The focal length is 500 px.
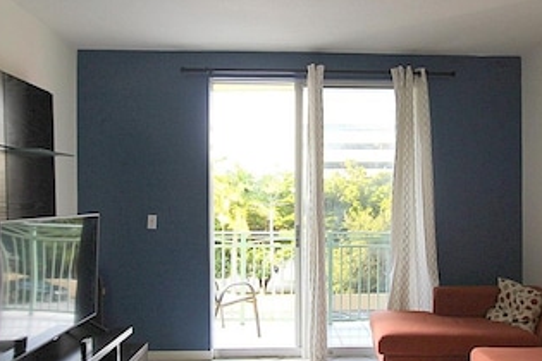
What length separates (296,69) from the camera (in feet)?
13.8

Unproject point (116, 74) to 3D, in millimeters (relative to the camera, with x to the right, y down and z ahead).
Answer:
(-1252, -855, 4305)

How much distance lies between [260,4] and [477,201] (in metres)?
2.46

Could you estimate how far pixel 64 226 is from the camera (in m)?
2.99

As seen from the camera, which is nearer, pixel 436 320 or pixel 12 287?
pixel 12 287

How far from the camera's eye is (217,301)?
189 inches

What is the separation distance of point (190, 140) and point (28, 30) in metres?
1.36

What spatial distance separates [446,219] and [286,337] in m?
1.88

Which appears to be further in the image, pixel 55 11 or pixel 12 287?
pixel 55 11

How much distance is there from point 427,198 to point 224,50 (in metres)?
2.06

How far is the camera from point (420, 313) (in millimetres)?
3770

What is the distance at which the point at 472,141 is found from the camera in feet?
13.9

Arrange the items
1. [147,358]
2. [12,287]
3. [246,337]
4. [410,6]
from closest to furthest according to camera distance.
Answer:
[12,287] → [410,6] → [147,358] → [246,337]

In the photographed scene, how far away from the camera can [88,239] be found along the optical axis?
11.0 ft

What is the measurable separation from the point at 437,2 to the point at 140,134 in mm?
2521

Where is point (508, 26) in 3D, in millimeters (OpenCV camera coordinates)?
(1695, -1087, 3505)

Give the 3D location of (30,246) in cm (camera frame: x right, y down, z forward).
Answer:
(-120, 34, 261)

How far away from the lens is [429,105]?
165 inches

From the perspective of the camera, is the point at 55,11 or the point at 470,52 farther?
the point at 470,52

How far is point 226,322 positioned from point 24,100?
2926 millimetres

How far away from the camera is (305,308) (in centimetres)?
408

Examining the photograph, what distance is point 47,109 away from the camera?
3.56m

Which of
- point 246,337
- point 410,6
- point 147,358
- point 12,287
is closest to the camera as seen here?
point 12,287
